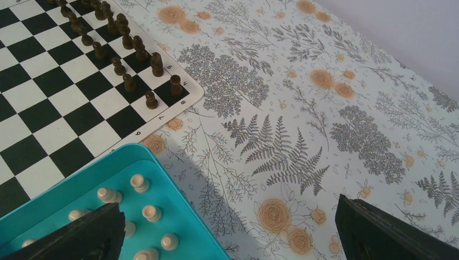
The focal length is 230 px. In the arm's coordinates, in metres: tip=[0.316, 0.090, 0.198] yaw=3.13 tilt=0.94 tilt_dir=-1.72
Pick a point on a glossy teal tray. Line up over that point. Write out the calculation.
Glossy teal tray: pixel (39, 216)
Going straight down, the gripper lands at: (210, 235)
Error right in the image ≈ -0.169 m
Error up in the image ≈ 0.016 m
Image right, in the arm's axes = (cos(yaw), sin(yaw)) = (cos(3.13), sin(3.13)) = (-1.000, 0.012)
Image up, in the arm's axes = (-sin(yaw), cos(yaw)) = (-0.012, -1.000)
Move = error right × image right + error up × image up = -0.169 × (-1.000, 0.012) + 0.016 × (-0.012, -1.000) = (0.169, -0.018) m
Goal = tip + move = (0.316, 0.090) + (0.169, -0.018) = (0.485, 0.072) m
Length of the move = √(0.169² + (-0.018)²) = 0.170 m
Lined up to begin with (within 0.02 m)? 0.170 ≥ 0.02, so no
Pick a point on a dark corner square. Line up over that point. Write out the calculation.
Dark corner square: pixel (72, 156)
Going straight down, the gripper lands at: (210, 235)
Error right in the image ≈ -0.165 m
Error up in the image ≈ 0.086 m
Image right, in the arm's axes = (cos(yaw), sin(yaw)) = (cos(3.13), sin(3.13)) = (-1.000, 0.012)
Image up, in the arm's axes = (-sin(yaw), cos(yaw)) = (-0.012, -1.000)
Move = error right × image right + error up × image up = -0.165 × (-1.000, 0.012) + 0.086 × (-0.012, -1.000) = (0.164, -0.088) m
Goal = tip + move = (0.316, 0.090) + (0.164, -0.088) = (0.480, 0.002) m
Length of the move = √(0.164² + (-0.088)²) = 0.186 m
Lined up to begin with (within 0.02 m)? 0.186 ≥ 0.02, so no
